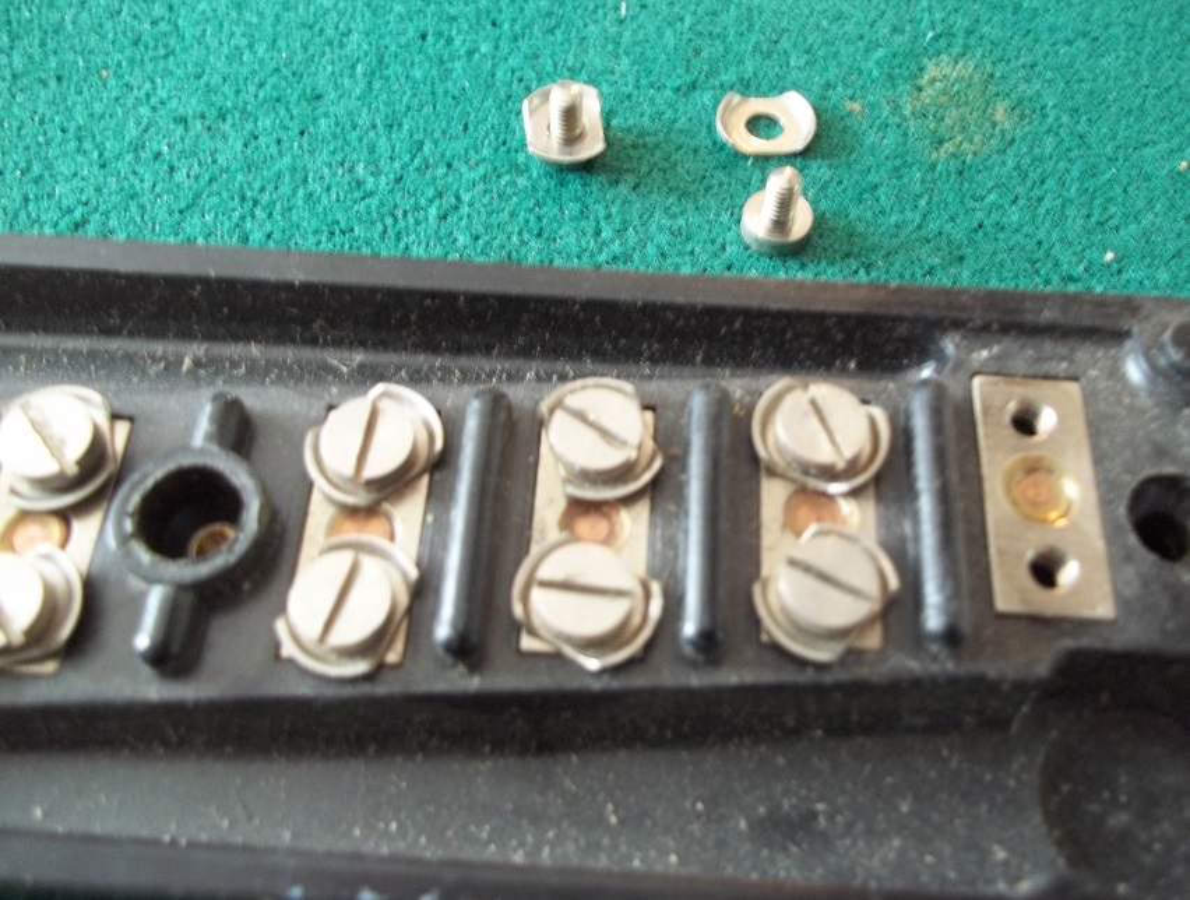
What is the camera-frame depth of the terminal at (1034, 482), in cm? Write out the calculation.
Opposite edges: (1030, 378), (1056, 618)
Physical size parallel to the image plane ≈ 2.2 cm
Apparent size = sqrt((1056 - 1030)^2 + (618 - 378)^2) = 241 px
Focal length ≈ 1100 px
Distance from the camera = focal length * physical size / apparent size = 1100 * 2.2 / 241 = 10.0 cm
